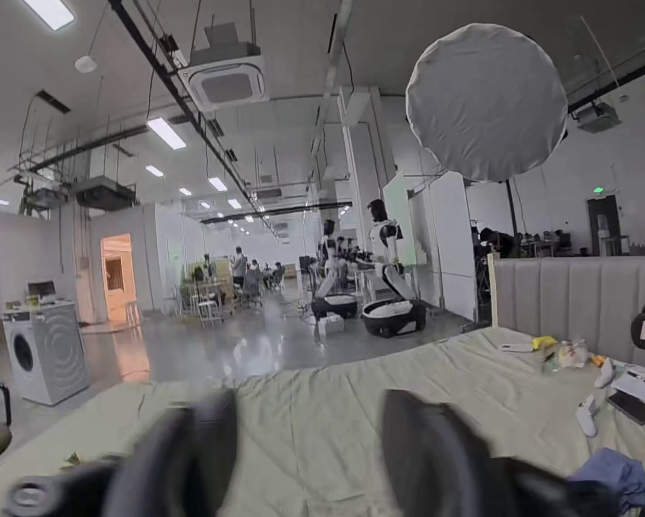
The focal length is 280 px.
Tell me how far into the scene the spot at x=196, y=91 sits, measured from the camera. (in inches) roughly 118.2 in
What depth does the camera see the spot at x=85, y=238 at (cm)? roughly 586.5 cm
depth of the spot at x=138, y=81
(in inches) roughly 169.3 in
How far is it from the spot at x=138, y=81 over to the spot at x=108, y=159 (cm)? roughly 263.3 cm
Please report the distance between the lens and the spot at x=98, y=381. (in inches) roughly 88.9 in
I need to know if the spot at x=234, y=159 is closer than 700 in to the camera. yes
